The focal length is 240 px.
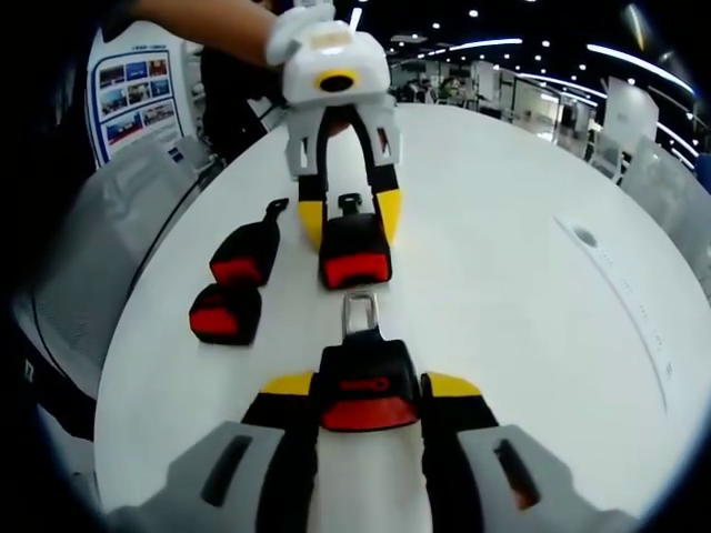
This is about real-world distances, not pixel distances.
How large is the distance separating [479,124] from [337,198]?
77.2cm

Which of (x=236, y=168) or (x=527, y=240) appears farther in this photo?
(x=236, y=168)

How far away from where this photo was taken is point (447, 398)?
80 millimetres

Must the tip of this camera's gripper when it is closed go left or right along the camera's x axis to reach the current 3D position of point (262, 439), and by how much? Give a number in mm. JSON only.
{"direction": "left", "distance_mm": 34}

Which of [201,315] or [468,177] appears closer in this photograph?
[201,315]

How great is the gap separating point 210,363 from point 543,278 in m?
0.28

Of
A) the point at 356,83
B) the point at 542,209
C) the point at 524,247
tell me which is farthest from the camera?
the point at 542,209

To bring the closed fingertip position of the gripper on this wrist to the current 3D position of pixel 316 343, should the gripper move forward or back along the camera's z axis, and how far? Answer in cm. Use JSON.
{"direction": "forward", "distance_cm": 2.1}

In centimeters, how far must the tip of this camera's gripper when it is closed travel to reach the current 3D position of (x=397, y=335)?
3.5

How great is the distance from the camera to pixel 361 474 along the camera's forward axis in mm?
88

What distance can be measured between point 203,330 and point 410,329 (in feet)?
0.47

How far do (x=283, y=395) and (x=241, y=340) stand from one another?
0.07 meters

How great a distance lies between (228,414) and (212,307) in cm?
7.2

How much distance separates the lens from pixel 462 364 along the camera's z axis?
128 mm

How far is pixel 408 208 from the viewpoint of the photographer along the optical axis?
0.831 ft

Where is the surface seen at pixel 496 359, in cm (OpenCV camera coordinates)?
(8.4, 5.5, 12.6)

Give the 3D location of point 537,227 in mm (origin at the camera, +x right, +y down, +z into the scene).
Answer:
(206, -55, 221)

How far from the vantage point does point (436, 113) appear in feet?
2.76

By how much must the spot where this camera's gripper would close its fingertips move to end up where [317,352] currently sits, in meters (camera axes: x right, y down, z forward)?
(-0.034, -0.011, 0.016)

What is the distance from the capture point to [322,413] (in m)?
0.10

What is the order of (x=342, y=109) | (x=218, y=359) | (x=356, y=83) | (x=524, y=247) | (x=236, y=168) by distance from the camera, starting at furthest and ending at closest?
(x=236, y=168) > (x=524, y=247) > (x=342, y=109) > (x=218, y=359) > (x=356, y=83)

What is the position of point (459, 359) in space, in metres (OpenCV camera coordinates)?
(0.059, 0.053, 0.130)

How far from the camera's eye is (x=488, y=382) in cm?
11.6

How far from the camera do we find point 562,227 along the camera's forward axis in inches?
8.71

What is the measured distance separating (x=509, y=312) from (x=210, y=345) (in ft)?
0.74

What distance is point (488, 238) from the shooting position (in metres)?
0.21

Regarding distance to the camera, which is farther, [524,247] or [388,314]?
[524,247]
